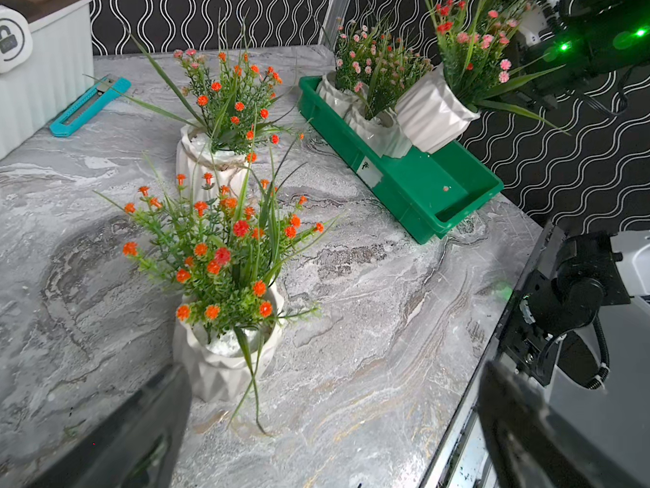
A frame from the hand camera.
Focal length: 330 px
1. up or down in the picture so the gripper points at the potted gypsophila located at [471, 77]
up
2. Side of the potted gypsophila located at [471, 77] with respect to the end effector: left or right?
right
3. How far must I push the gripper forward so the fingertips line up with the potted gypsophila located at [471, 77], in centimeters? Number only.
36.0
